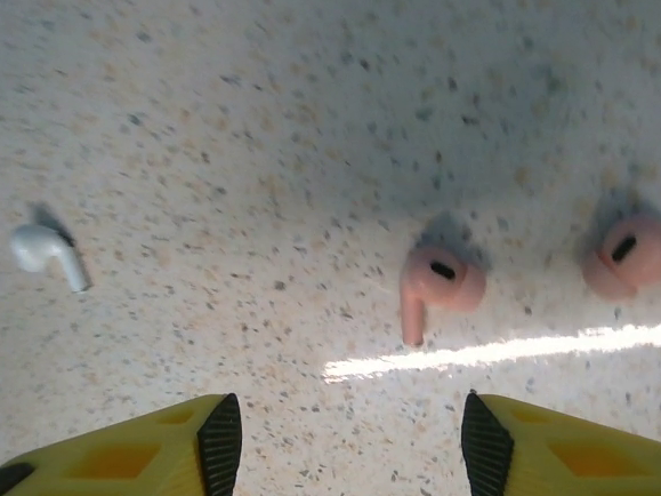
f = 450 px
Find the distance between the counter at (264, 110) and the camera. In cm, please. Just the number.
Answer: 13.5
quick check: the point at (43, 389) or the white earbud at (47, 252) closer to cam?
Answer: white earbud at (47, 252)
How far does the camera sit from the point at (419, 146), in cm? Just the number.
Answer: 12.2
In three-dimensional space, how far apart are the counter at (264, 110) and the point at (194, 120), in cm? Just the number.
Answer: 2.6
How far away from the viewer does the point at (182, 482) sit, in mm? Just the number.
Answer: 64
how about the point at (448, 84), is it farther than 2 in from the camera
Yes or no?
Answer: Yes
